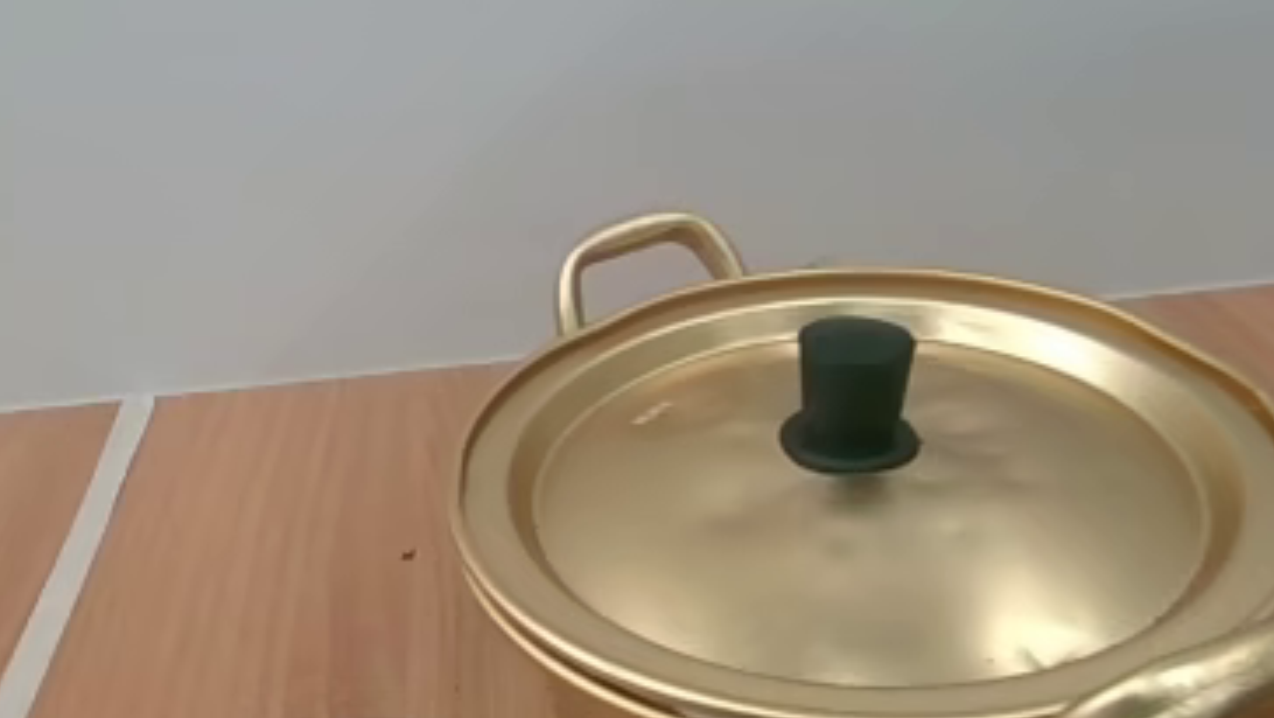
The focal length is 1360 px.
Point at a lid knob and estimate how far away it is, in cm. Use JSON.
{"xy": [848, 429], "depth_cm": 26.9}
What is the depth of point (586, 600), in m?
0.260
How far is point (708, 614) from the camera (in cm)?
24.9
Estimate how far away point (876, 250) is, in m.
0.477
